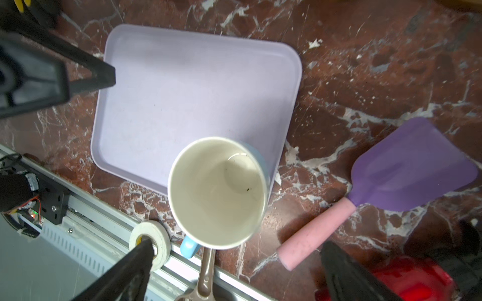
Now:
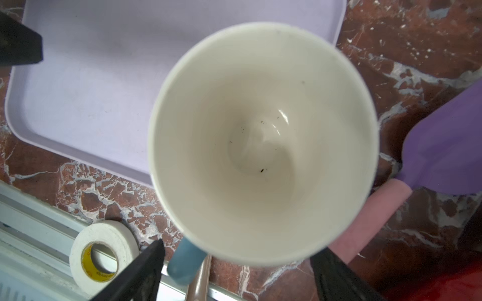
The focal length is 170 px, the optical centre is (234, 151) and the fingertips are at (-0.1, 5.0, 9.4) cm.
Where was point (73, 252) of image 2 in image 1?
[130, 240]
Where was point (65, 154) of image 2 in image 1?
[124, 177]
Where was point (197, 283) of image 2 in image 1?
[207, 265]
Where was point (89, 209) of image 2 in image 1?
[139, 212]
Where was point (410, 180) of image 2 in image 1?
[357, 199]
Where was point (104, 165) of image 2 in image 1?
[147, 184]
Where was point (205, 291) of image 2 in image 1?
[212, 271]
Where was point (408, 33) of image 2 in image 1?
[356, 85]
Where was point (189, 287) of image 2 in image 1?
[201, 268]
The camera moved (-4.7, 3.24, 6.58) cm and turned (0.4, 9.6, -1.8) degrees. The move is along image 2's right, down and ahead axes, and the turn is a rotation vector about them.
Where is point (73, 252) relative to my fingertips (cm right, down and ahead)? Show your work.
In image 1: (130, 240)
Lens distortion: small, but non-square pixels can throw off triangulation
Depth by eye ≈ 17.9 cm
Right of the camera ≈ -17.0 cm
Down from the camera ≈ 10.0 cm
Offset = (right, down, depth) - fingertips = (-17.0, 10.0, 17.9) - (-0.1, 5.0, 9.4) = (-16.9, 5.0, 8.5) cm
Between the fingers? no
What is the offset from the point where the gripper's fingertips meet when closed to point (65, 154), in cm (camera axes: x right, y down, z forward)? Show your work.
In image 1: (124, 177)
Lens distortion: small
With the camera's turn undone = (124, 177) rotated by (-0.4, -9.6, 1.8) degrees = (77, 177)
Disparity in y = 177 - 154 = 23 px
Pixels from centre = 177 - 151 = 26 px
Depth = (focal length · move down - pixels from centre · move ahead) / disparity = (170 · 3.24 - 26 · 6.58) / 23 = (550.8 - 171.08) / 23 = 379.72 / 23 = 16.5 cm
Right of the camera = (x - centre x) · depth / focal length = (65 - 234) · 16.5 / 170 = -16.4 cm
Down from the camera = (y - centre y) · depth / focal length = (154 - 151) · 16.5 / 170 = 0.3 cm
Offset = (right, down, depth) - fingertips = (-16.4, 0.3, 16.5) - (-0.1, 5.0, 9.4) = (-16.3, -4.7, 7.1) cm
Between the fingers? no
